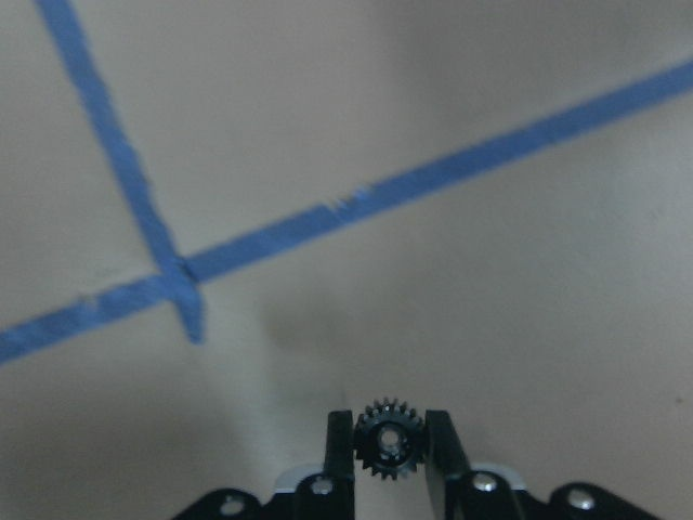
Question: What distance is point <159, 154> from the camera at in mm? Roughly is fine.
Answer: about 161 mm

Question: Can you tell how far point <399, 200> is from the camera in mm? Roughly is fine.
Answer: about 171 mm

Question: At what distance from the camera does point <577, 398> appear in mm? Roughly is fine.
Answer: about 186 mm

